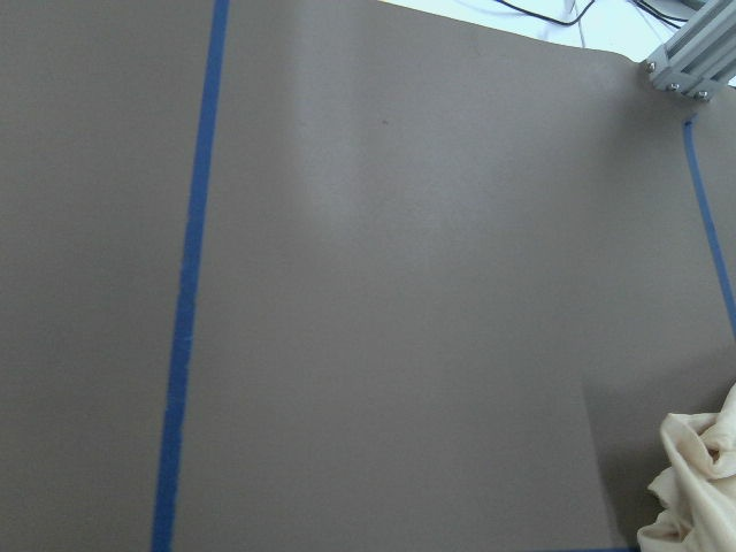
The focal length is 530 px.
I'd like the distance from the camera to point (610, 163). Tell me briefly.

The distance between the lens and point (610, 163) is 0.430 m.

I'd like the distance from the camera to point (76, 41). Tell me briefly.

The distance between the lens and point (76, 41) is 0.334 m.

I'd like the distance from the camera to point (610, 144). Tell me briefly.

The distance between the lens and point (610, 144) is 0.438 m.

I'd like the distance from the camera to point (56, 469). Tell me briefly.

The distance between the lens and point (56, 469) is 0.252 m.

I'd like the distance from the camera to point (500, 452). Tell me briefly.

The distance between the lens and point (500, 452) is 0.316 m.

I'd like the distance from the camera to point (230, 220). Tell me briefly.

The distance between the lens and point (230, 220) is 0.321 m.

